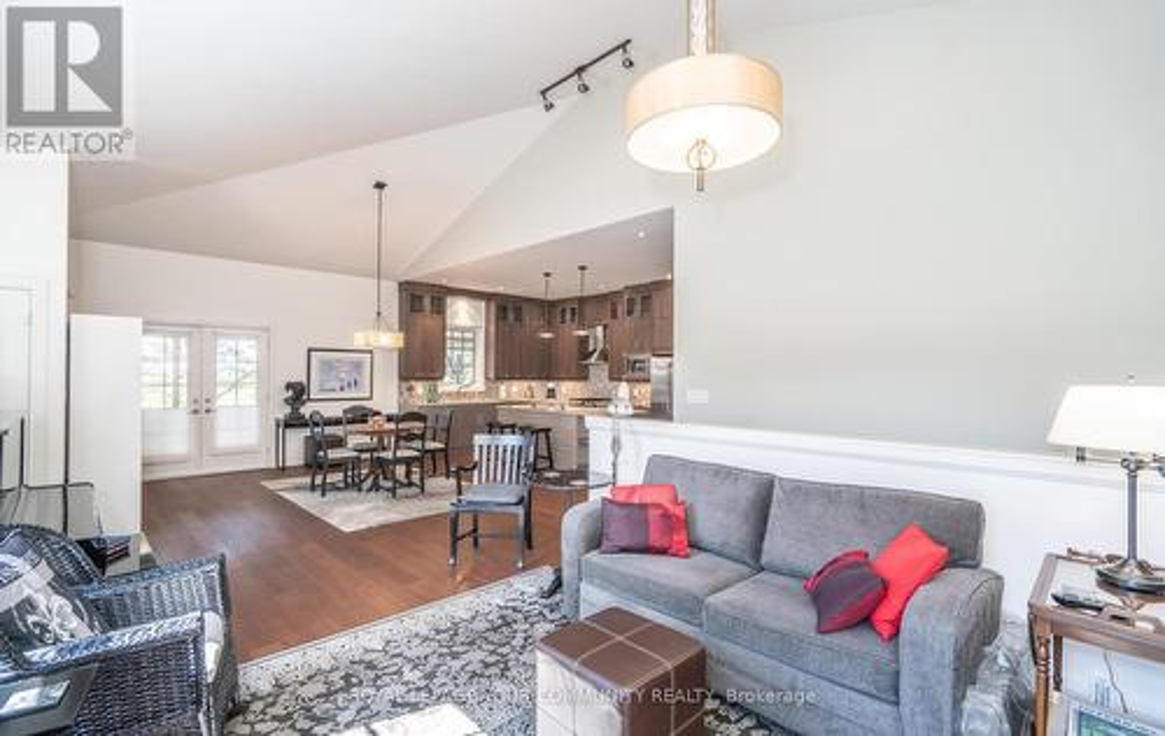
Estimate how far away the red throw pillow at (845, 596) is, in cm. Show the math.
Edges: (815, 617), (885, 583)
Actual size ≈ 29.1 cm
Apparent size = √((885 − 815)² + (617 − 583)²) = 78 px
Focal length ≈ 540 px
Distance = focal length × actual size ÷ apparent size = 540 × 29.1 ÷ 78 = 201.5 cm
